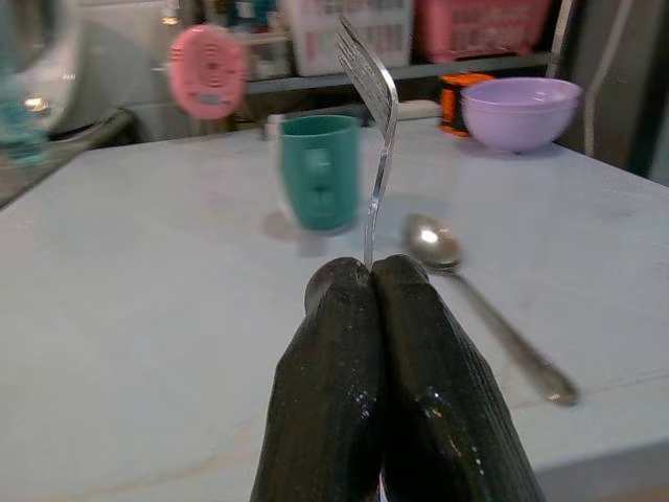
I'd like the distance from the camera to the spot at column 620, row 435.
Estimated at 19 cm.

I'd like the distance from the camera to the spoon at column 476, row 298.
Estimated at 29 cm.

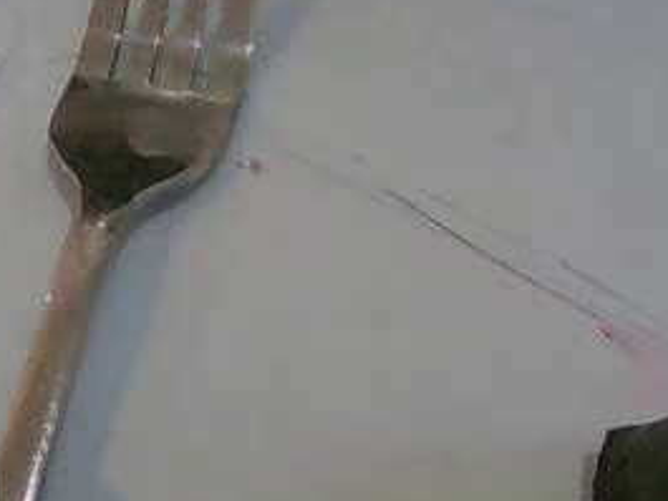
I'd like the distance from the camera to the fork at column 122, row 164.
Estimated at 13 cm.

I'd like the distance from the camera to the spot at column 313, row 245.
Estimated at 12 cm.

